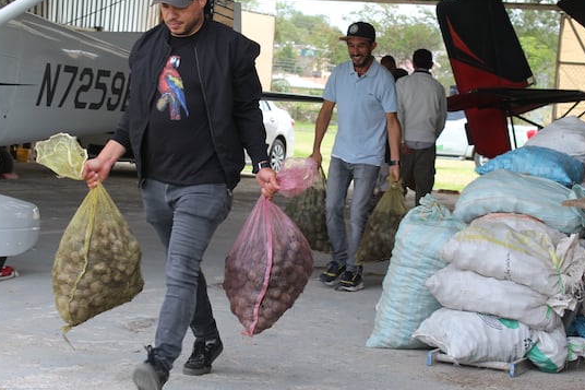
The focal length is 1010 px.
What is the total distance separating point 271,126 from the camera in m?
19.1

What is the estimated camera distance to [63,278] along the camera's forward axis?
4.36m

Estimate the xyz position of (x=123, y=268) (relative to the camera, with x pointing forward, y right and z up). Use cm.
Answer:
(444, -74, -32)

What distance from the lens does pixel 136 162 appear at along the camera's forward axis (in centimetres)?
425

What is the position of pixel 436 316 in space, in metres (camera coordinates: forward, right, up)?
(5.12, 0.73, -0.61)

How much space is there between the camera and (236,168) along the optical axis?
14.0 ft

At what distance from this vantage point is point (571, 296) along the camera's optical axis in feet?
16.1

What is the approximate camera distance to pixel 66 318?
4345 mm

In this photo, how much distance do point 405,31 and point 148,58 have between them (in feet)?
161

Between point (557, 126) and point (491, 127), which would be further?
point (491, 127)

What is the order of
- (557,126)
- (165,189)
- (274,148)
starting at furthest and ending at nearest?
(274,148), (557,126), (165,189)

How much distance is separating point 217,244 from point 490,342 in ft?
15.3

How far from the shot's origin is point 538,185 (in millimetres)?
5482

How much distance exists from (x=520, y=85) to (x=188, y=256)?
16.5ft

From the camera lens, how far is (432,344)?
508 cm

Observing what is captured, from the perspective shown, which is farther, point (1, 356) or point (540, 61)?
point (540, 61)

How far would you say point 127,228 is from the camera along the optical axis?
453 centimetres

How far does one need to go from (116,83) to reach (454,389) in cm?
784

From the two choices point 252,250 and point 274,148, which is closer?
point 252,250

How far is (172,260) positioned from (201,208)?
244mm

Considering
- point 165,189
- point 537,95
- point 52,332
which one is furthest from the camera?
point 537,95

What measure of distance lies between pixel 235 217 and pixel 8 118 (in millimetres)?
3164

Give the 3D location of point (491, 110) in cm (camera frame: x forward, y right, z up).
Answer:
(848, 167, 71)
